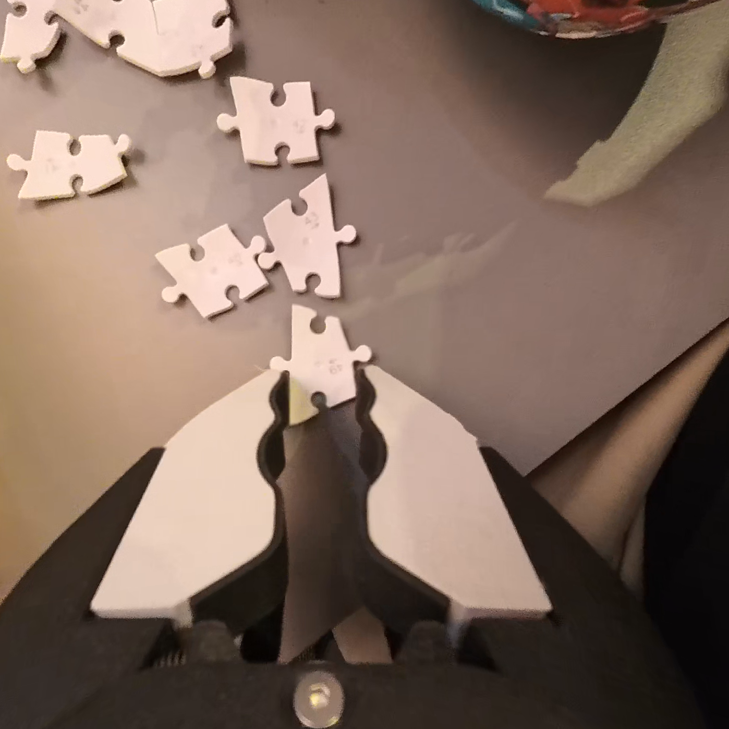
What distance separates pixel 90,283 from the camera, in millimetres? Use a full sentence. -> The distance between the lens and pixel 90,283 is 147 millimeters.
Estimate depth: pixel 308,544. Give it in millimetres. Use a full sentence. -> Relative to the camera, pixel 308,544 sits at a depth of 141 millimeters.
Roughly how far is pixel 308,544 from pixel 108,713 in the actual scene, in millimetres? Use a full sentence. -> The vector from pixel 308,544 to pixel 108,713 has a length of 103 millimeters.
At what distance from the camera does pixel 666,258 appear, in millimetres? Use a full sentence. -> The distance from the camera to pixel 666,258 is 151 millimeters.
Which lies at the greater depth: pixel 108,713 or pixel 486,420? Use a full sentence. -> Between pixel 108,713 and pixel 486,420, the object deeper in the scene is pixel 486,420.
Find the depth of pixel 510,456. Give it in millimetres. Use a full sentence. -> Along the camera's viewing axis, pixel 510,456 is 145 millimeters out.
Depth estimate for pixel 50,234, please. Give it in millimetres. Use a full sentence. -> Pixel 50,234 appears at a camera distance of 148 millimeters.
